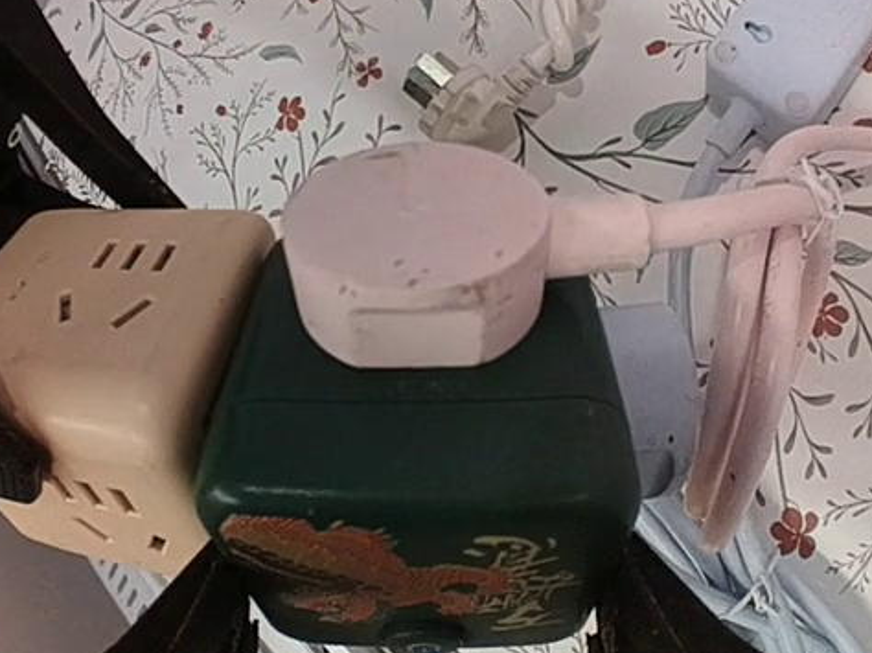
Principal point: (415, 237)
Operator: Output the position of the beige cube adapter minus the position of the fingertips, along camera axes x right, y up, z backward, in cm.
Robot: (-5.1, 3.8, 0.6)
